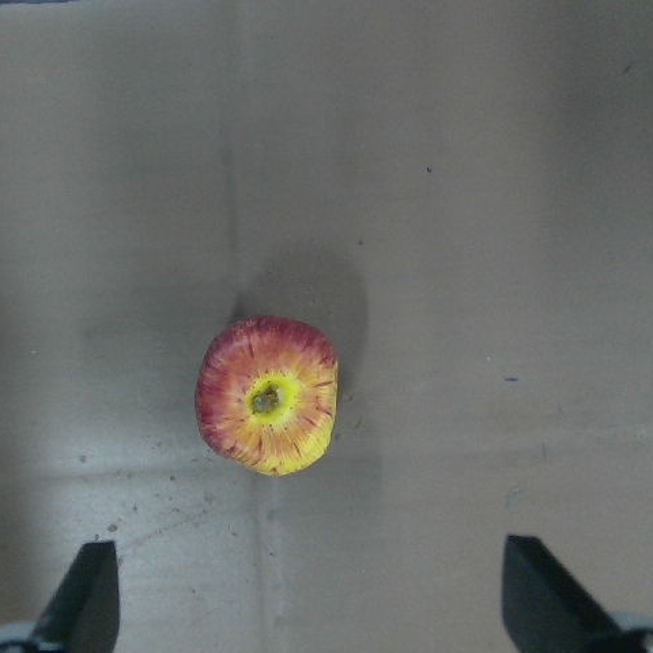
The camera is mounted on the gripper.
How far apart sideways are the gripper tips and the apple near (x=264, y=400), and in what direction?
Left by 11 mm
The apple near (x=264, y=400) — how far ahead of the fingertips along the approach axis?
A) 104 mm B) 234 mm C) 69 mm D) 156 mm
A)
